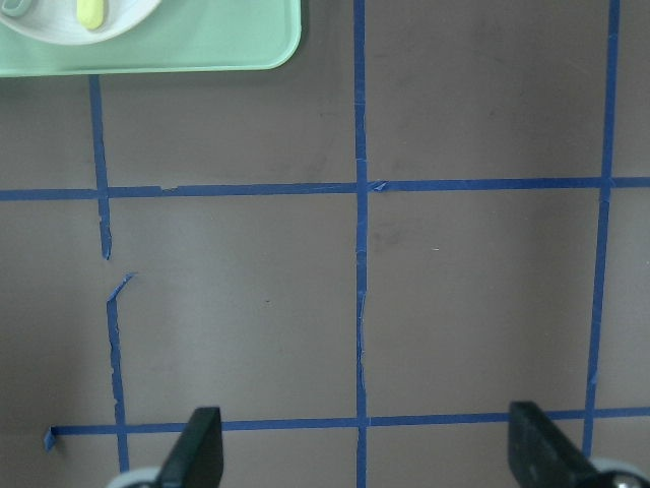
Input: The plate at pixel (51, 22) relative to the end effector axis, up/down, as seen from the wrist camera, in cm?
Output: 22.8cm up
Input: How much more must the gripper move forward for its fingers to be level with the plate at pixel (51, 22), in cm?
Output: 27.9cm
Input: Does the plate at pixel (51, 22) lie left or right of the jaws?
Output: left
